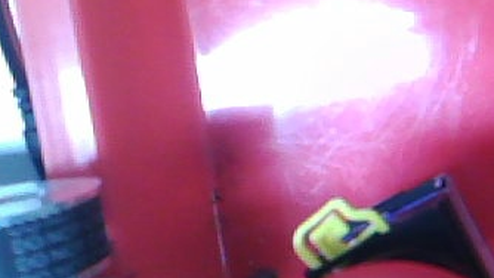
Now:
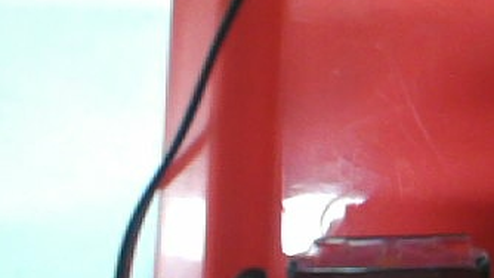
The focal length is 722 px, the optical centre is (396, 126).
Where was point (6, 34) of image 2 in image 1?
out of view
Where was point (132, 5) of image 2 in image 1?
out of view
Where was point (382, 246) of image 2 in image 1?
moved
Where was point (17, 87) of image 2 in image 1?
out of view
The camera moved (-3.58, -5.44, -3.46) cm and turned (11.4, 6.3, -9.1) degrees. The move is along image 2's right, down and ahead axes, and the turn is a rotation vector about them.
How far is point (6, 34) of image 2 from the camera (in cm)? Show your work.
Same point in image 1: out of view, so can't triangulate
Depth by eye ≈ 20.4 cm
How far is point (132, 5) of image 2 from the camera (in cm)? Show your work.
Same point in image 1: out of view, so can't triangulate
Depth by eye ≈ 20.5 cm
